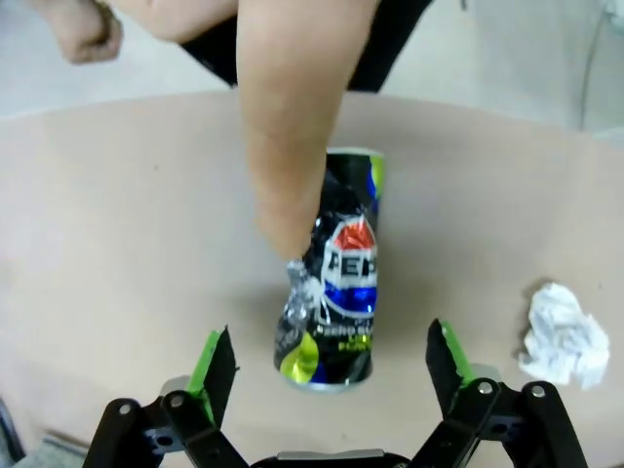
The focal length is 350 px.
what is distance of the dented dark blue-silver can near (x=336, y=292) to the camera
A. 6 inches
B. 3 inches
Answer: A
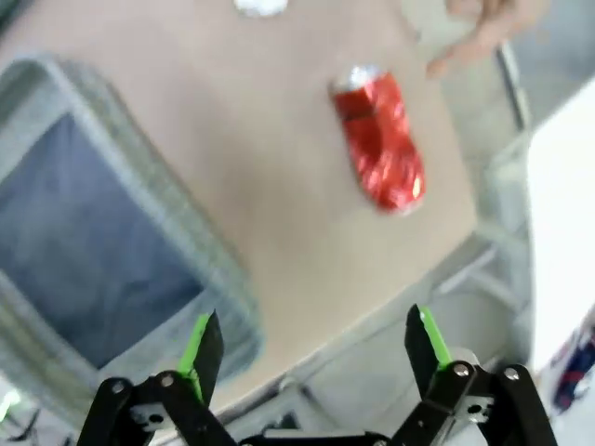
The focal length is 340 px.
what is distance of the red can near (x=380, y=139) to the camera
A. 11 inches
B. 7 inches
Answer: A
